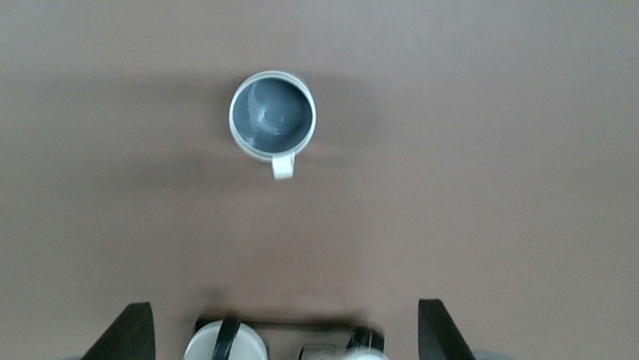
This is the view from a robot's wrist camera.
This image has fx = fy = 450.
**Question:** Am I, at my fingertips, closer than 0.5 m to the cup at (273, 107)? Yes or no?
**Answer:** Yes.

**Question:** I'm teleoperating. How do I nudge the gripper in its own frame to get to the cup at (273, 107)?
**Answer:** 0.034 m to the left; 0.062 m up; 0.345 m forward.

